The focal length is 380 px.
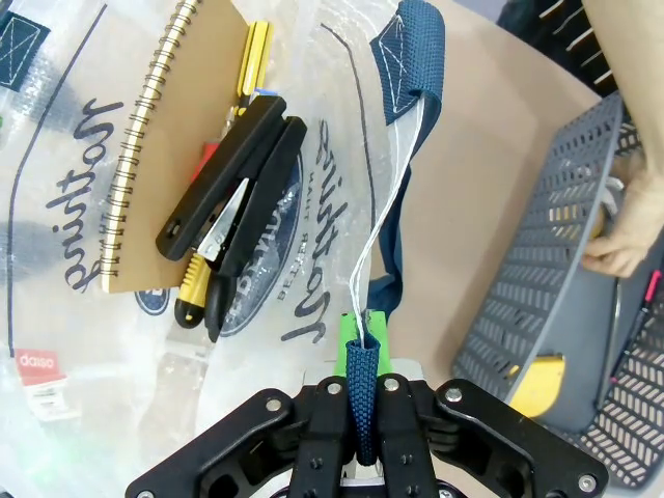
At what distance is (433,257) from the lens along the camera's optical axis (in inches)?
13.57

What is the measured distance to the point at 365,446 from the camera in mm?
102

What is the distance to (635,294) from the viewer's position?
35.6 centimetres

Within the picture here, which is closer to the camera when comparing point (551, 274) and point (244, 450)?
point (244, 450)

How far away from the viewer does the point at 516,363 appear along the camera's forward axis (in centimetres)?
22.4

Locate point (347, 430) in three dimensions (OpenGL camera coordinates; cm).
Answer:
(0.4, -4.4, -8.9)

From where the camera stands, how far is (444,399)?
95mm

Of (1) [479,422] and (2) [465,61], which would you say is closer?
(1) [479,422]

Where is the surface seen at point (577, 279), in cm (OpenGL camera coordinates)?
(27.8, -2.6, -36.2)

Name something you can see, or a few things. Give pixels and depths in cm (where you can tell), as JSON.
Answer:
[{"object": "black stapler", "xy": [237, 171], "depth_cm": 22.2}, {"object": "spiral notebook", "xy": [157, 136]}]

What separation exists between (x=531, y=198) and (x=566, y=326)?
0.496 feet

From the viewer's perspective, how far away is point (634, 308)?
0.35m

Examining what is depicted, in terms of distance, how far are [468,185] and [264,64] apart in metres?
0.22

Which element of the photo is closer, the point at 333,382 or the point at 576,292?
the point at 333,382

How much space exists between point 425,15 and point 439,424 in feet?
0.45

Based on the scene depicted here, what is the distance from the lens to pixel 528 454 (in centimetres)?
7.0

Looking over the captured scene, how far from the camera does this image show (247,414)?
0.304ft

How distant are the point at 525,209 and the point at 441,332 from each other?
6.11 inches
